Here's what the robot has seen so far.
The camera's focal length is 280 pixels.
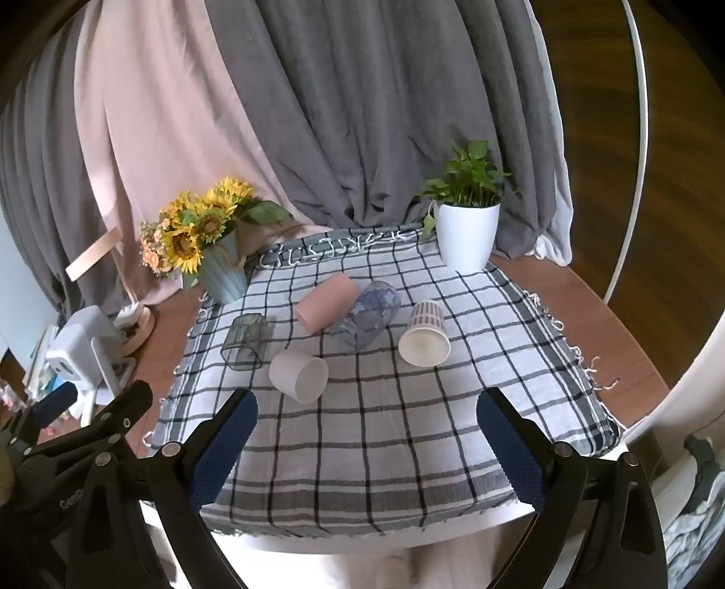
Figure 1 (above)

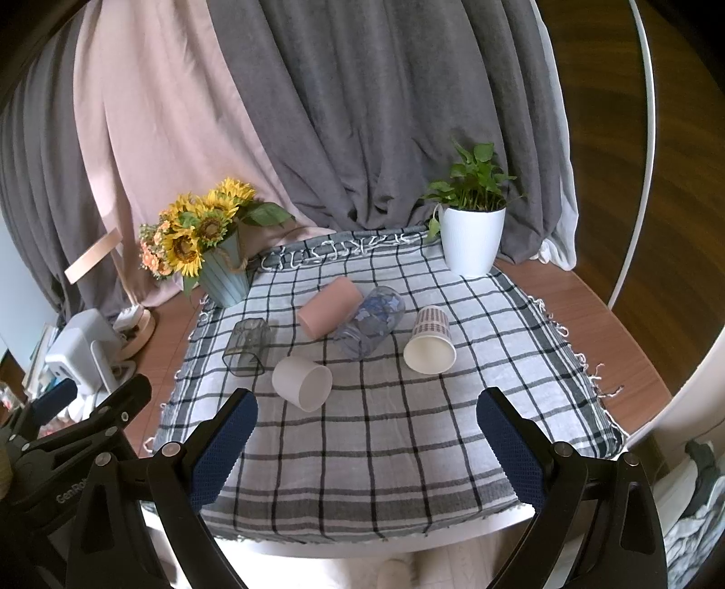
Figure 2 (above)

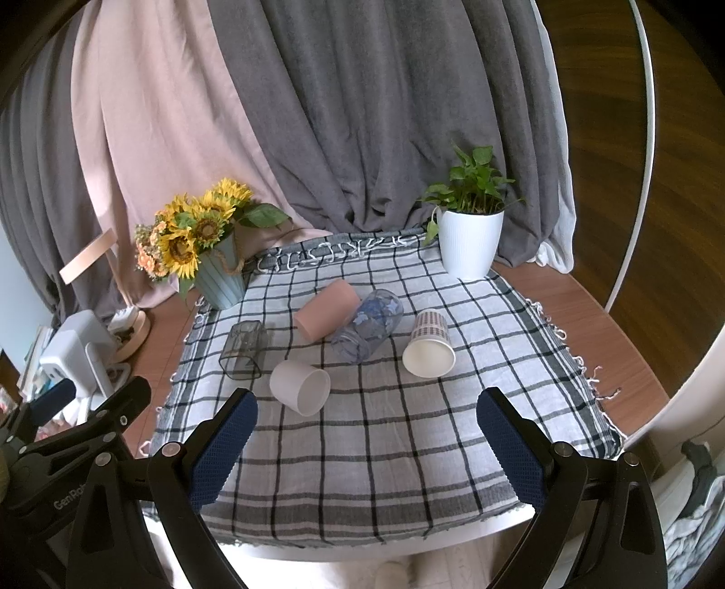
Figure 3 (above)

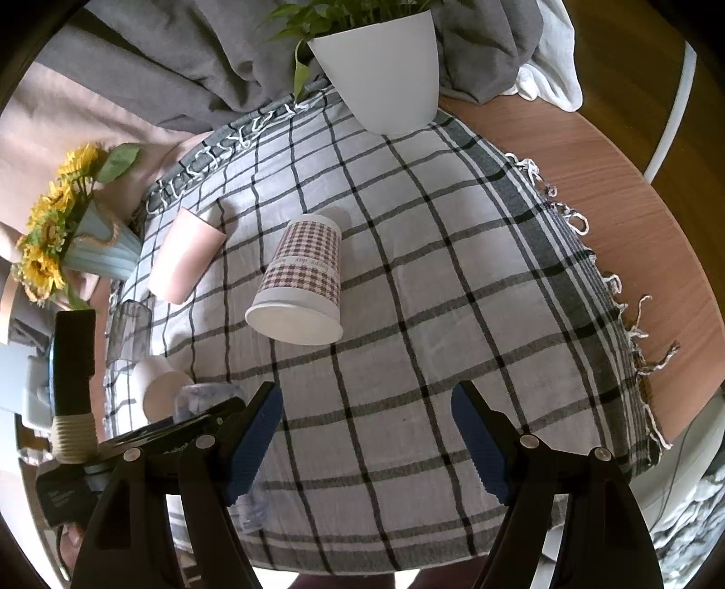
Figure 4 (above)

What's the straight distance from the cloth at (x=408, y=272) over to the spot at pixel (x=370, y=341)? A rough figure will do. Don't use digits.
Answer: six centimetres
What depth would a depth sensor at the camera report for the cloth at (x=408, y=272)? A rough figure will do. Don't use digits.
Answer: twenty-three centimetres
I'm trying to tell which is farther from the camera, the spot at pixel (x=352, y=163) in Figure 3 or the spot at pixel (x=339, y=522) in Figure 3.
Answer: the spot at pixel (x=352, y=163) in Figure 3
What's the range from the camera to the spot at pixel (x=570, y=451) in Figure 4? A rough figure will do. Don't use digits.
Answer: fourteen centimetres
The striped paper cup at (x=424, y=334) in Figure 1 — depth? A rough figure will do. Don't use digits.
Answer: thirty-seven centimetres
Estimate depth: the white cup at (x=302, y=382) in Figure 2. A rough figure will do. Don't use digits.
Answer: thirty-four centimetres
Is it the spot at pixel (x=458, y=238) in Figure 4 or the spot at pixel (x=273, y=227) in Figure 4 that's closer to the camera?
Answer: the spot at pixel (x=458, y=238) in Figure 4
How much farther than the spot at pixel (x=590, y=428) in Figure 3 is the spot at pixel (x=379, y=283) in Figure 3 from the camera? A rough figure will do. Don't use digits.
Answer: thirty-two centimetres
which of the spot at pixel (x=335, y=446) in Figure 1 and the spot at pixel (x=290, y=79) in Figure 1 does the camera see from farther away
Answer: the spot at pixel (x=290, y=79) in Figure 1
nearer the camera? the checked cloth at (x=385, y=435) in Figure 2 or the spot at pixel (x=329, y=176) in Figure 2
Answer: the checked cloth at (x=385, y=435) in Figure 2
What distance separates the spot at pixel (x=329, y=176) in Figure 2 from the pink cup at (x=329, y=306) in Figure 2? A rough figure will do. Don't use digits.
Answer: thirty-one centimetres
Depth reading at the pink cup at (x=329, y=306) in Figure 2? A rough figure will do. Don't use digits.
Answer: forty-seven centimetres
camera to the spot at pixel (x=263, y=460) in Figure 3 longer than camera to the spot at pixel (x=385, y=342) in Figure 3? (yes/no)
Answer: no
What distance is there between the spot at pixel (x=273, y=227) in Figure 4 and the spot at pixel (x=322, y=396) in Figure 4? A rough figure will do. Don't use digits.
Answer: twenty centimetres
